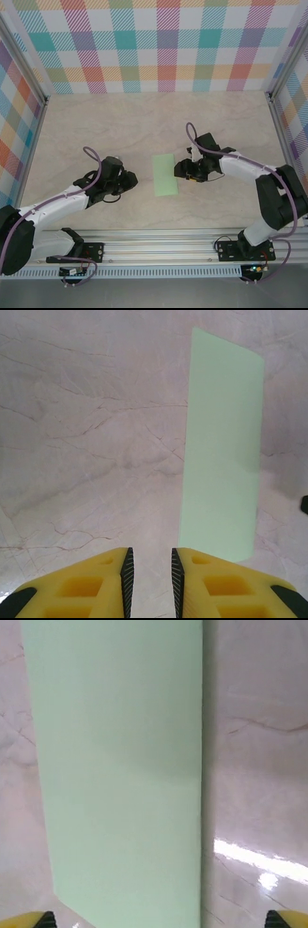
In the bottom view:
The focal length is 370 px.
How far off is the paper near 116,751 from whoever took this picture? 15.2 cm.
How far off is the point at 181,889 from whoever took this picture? 14.8 cm.
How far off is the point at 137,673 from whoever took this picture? 13.7 cm.
